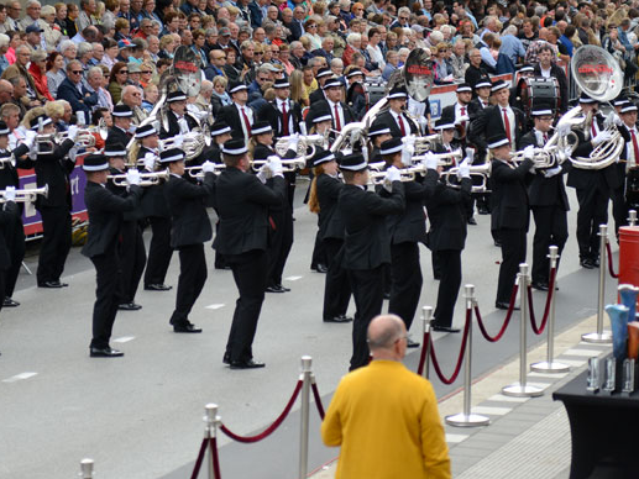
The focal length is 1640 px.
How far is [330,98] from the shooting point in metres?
20.0

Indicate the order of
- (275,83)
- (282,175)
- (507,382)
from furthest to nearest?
(275,83), (282,175), (507,382)

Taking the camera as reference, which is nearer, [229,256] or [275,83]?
[229,256]

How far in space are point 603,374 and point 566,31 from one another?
21.1 metres

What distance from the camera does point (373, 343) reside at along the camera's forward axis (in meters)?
8.33

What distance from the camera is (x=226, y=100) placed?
21259mm

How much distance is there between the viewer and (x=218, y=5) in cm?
2818

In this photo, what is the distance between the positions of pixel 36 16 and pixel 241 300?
10.2m

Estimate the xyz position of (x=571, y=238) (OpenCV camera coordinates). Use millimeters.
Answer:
(3266, -8, 21142)

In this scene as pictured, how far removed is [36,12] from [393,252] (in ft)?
33.9

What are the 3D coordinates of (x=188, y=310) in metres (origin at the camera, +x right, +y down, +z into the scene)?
(-1.29, 0.70, 16.13)

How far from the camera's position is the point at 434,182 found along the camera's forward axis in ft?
50.9

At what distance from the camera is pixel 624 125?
19.5 metres

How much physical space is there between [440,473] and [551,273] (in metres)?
6.38

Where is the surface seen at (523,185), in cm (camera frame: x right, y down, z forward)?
(212, -56, 1697)

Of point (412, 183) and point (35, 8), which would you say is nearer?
point (412, 183)

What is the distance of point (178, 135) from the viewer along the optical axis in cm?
1837

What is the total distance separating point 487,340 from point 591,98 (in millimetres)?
5089

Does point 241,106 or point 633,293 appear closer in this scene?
point 633,293

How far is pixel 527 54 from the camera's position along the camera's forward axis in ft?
95.3

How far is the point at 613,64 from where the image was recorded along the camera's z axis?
61.5 ft

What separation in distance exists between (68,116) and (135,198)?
371cm

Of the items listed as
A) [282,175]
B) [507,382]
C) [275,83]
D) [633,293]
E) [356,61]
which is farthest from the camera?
[356,61]
